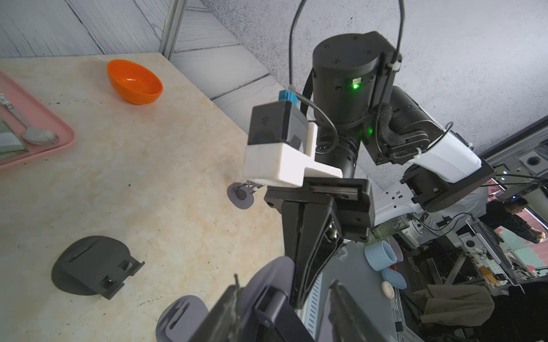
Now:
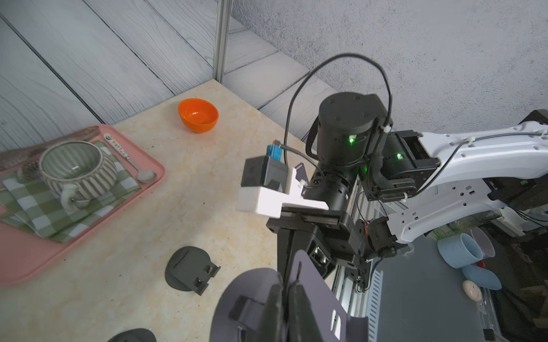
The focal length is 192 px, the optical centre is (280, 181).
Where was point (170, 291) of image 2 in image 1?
[58, 295]
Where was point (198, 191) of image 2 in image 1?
[124, 170]
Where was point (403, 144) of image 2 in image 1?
moved
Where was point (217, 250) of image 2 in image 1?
[141, 243]
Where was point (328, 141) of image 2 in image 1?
moved
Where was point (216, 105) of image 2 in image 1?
[161, 79]
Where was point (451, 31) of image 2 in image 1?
hidden
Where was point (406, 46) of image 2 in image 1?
hidden
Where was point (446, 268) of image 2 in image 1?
[370, 271]
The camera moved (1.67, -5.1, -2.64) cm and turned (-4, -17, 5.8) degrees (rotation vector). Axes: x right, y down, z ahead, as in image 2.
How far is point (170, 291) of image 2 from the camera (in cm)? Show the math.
In image 1: (58, 295)
Lens distortion: small, but non-square pixels can throw off triangulation
Depth by eye: about 37.2 cm
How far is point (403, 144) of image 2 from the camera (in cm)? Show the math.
In image 1: it moved, so can't triangulate
Depth by eye: about 24.1 cm
